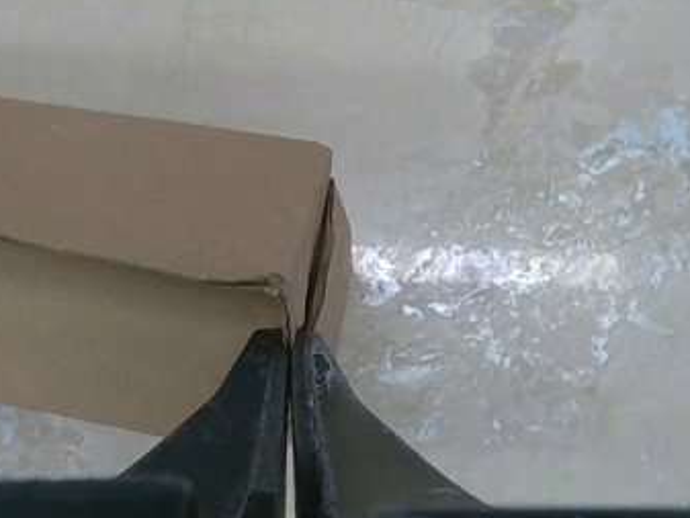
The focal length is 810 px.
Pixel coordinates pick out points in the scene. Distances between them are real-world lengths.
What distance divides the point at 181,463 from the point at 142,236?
0.241 ft

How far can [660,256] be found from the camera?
0.348 meters

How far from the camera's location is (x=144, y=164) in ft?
0.532

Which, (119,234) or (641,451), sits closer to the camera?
(119,234)

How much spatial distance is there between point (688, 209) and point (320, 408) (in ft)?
0.954

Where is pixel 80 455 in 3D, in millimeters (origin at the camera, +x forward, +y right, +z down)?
(347, -116, 86)

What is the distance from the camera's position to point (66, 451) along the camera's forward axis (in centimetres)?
34.7

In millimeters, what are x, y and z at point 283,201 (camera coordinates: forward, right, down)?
(159, -12, -11)

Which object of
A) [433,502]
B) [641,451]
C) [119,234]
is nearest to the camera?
[433,502]

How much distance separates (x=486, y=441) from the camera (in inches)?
13.49

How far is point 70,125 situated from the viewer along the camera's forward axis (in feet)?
0.555

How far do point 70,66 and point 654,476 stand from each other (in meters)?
0.312

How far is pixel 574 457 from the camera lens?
0.341m

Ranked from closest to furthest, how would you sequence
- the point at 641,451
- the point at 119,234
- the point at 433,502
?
the point at 433,502
the point at 119,234
the point at 641,451

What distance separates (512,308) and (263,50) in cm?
15.9

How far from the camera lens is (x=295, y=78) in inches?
14.20

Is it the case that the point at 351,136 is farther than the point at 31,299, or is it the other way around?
the point at 351,136

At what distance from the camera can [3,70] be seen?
0.366 meters

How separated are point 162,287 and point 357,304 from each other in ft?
0.627

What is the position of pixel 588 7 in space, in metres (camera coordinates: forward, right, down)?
(0.360, 0.107, -0.111)

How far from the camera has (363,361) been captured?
1.140 ft

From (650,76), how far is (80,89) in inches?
10.00
